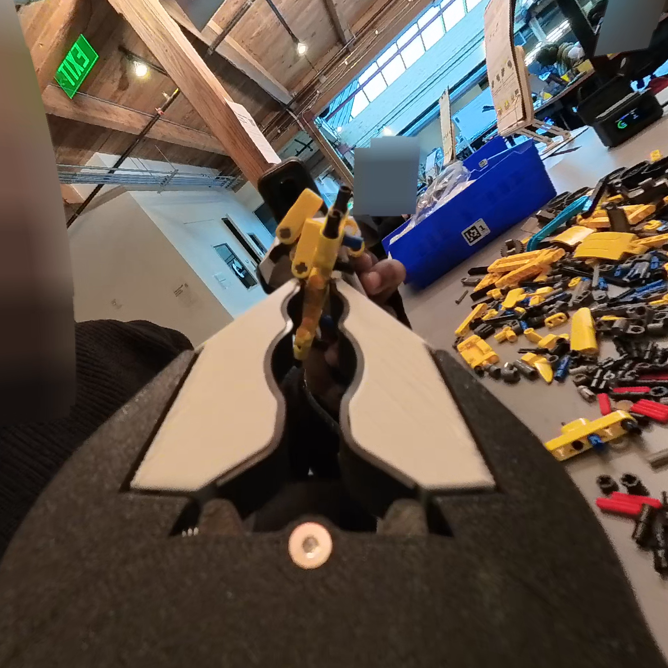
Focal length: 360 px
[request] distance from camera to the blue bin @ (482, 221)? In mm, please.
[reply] 614
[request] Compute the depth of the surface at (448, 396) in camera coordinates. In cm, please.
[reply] 8.4
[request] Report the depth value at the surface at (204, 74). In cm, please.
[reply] 193.3
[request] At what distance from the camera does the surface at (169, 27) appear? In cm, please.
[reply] 188.7
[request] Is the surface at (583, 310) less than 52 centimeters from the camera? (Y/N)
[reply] Y.
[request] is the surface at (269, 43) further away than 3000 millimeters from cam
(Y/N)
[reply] Y.
